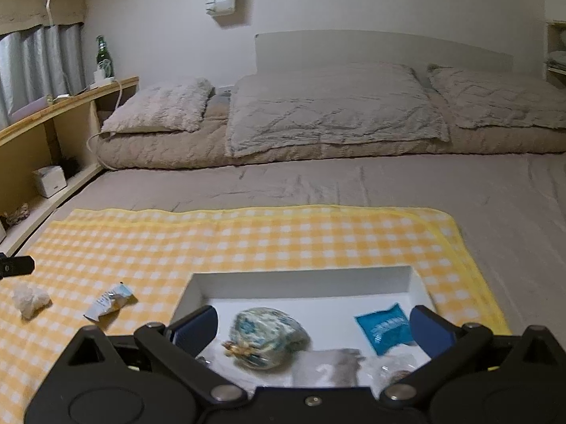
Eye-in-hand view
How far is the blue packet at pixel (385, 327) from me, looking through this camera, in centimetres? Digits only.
35.2
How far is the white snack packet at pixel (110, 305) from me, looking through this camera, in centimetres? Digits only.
38.5
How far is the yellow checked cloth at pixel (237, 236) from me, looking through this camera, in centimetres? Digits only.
56.5
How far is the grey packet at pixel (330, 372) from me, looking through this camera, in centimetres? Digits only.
29.5
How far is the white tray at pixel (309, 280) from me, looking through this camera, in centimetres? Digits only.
41.3
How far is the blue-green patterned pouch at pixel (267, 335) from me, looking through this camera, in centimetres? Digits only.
31.9
